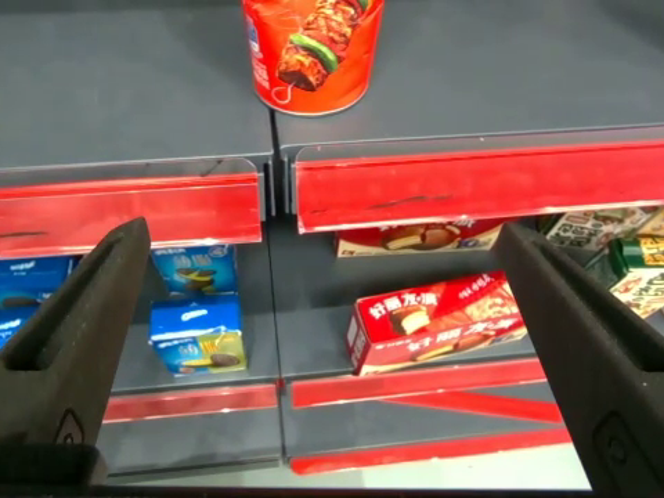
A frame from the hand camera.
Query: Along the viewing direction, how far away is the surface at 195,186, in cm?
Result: 24.3 cm
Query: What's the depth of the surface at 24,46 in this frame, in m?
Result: 0.271 m
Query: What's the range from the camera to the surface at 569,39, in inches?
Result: 12.5 in
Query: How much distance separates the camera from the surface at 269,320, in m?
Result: 0.635 m
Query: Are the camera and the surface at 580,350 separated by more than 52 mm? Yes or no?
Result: yes
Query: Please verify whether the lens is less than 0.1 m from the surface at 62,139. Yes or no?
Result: no
